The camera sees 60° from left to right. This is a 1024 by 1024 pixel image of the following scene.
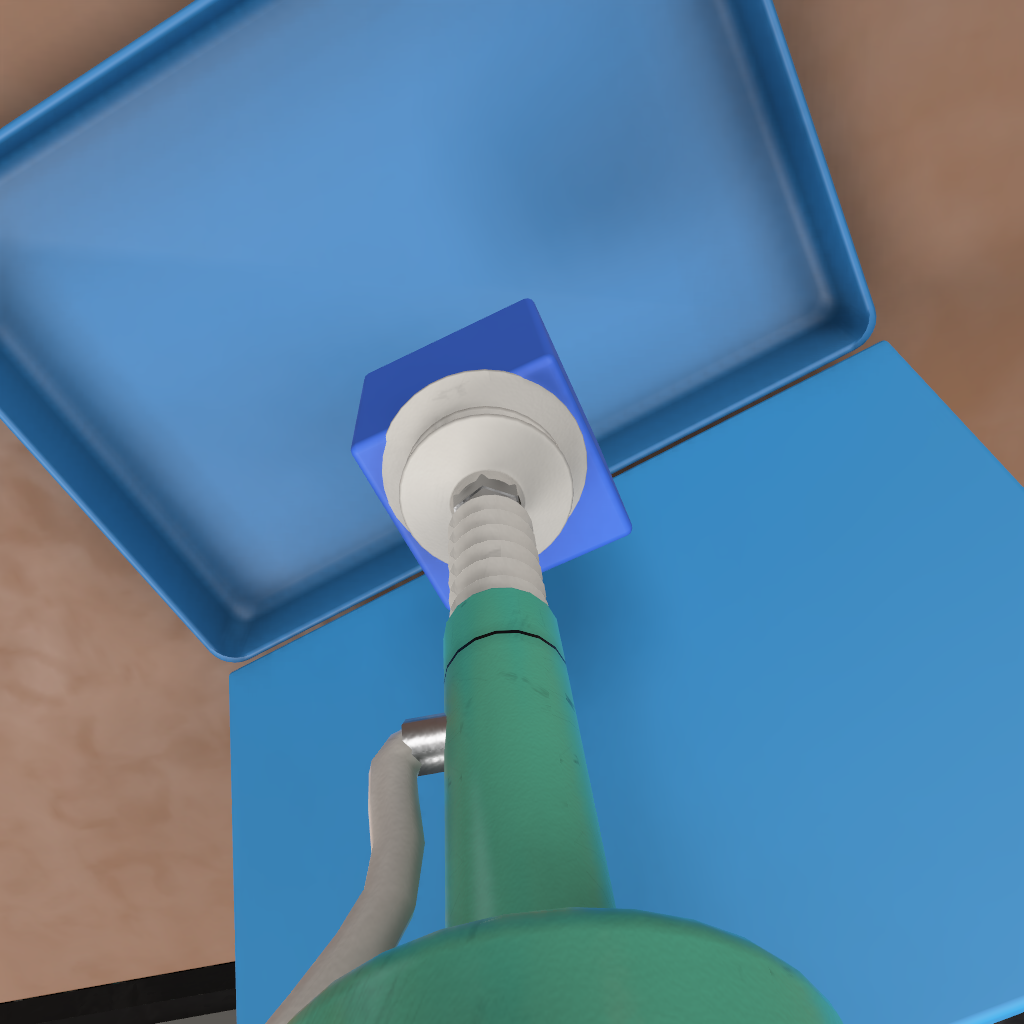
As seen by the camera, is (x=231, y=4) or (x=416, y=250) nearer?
(x=231, y=4)

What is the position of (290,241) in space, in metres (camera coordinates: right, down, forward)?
(-0.072, -0.087, 0.285)

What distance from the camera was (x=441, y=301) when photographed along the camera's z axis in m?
0.298

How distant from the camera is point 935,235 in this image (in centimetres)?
30.4

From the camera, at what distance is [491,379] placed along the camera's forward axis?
181 millimetres

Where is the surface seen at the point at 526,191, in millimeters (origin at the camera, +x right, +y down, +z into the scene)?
(5, -103, 284)

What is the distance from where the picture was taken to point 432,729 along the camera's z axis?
4.55 inches

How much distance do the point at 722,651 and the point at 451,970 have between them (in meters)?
0.199

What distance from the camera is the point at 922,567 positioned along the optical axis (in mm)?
238

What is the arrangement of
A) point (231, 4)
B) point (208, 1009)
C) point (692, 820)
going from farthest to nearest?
point (208, 1009) > point (231, 4) > point (692, 820)

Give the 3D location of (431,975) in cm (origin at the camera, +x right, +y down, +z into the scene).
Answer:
(-0.6, 3.2, 6.1)

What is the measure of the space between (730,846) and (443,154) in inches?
8.55

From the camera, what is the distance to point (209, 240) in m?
0.283

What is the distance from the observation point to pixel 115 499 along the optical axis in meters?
0.310

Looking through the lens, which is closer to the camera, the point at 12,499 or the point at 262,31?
the point at 262,31

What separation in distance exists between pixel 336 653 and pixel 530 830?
0.229 m

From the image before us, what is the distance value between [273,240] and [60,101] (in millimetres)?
69

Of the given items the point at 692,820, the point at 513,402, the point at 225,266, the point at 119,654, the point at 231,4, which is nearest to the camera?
the point at 513,402

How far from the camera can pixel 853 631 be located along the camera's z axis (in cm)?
23.6

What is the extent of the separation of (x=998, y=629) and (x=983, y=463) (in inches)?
2.05

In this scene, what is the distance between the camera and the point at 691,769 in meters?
0.233

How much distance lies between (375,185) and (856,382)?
166 mm

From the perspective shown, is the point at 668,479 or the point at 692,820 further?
the point at 668,479
